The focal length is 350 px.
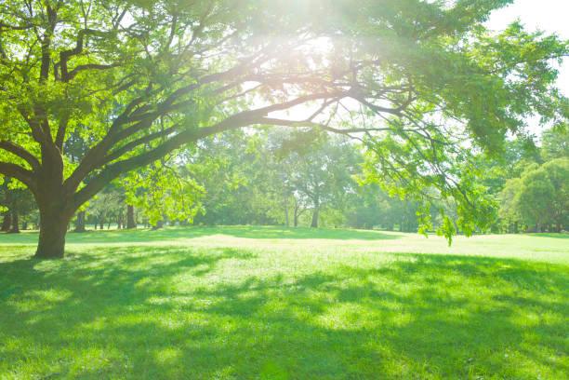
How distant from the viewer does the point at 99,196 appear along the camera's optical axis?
36.8 metres

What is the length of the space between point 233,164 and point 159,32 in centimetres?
3633

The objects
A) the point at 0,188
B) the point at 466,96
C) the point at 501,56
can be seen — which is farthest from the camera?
the point at 0,188

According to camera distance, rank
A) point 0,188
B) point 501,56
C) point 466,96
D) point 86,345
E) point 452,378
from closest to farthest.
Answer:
point 452,378, point 86,345, point 466,96, point 501,56, point 0,188

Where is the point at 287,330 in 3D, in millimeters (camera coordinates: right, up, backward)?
(54, -2311, -5812)

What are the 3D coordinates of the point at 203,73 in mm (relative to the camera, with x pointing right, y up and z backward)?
(-2835, 4066, -12266)

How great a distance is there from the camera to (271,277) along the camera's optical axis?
9.63 m

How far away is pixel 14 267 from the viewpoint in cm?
1127

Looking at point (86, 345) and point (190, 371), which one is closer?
point (190, 371)

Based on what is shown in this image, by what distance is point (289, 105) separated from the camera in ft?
37.6

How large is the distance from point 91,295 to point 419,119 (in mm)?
10122

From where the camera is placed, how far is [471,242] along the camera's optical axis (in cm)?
2909

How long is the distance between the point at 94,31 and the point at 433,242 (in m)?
27.5

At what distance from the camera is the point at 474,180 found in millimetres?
11547

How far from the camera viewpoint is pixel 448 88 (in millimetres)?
7375

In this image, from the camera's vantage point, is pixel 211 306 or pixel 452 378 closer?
pixel 452 378

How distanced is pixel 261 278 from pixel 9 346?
545 cm

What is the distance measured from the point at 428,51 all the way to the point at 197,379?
7.19 meters

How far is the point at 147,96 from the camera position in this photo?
10.2 meters

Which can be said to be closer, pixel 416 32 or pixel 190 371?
pixel 190 371

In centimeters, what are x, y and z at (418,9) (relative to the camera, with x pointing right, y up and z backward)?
(304, 408, -797)

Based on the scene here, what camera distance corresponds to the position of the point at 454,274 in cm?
948

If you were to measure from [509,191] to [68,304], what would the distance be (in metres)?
50.1
